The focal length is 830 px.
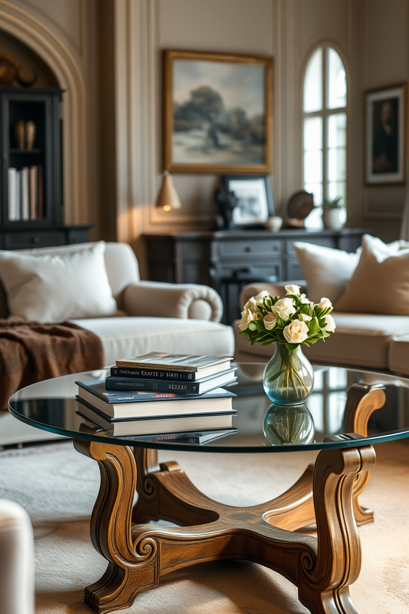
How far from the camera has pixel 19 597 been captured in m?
1.01

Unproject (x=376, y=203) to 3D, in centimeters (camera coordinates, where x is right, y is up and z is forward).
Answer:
(135, 82, 647)

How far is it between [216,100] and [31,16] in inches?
56.7

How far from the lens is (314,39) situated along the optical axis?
650cm

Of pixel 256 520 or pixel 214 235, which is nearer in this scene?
pixel 256 520

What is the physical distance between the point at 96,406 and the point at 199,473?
111 centimetres

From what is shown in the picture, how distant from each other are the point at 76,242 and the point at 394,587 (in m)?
4.07

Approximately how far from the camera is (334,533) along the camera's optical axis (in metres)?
1.94

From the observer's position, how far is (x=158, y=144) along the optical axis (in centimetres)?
608

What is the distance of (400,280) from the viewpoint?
13.6ft

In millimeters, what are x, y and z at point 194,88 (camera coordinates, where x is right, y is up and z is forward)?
(-77, 1620, 6136)

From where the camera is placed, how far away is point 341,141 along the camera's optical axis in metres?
6.65

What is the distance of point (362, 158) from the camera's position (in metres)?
6.63

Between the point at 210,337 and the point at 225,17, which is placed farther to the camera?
the point at 225,17

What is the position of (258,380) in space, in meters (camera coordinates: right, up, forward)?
(0.18, -0.24, 2.67)

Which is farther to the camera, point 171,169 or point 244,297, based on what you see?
point 171,169

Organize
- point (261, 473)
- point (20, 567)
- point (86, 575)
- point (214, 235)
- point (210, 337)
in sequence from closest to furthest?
1. point (20, 567)
2. point (86, 575)
3. point (261, 473)
4. point (210, 337)
5. point (214, 235)

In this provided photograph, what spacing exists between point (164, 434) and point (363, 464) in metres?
0.47

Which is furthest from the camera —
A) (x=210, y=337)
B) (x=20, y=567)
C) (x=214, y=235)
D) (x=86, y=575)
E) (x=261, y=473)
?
(x=214, y=235)

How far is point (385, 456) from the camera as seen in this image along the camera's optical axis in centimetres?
335

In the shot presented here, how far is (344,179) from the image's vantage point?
667 cm

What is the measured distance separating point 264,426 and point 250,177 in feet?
14.7

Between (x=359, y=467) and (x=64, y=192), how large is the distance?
451cm
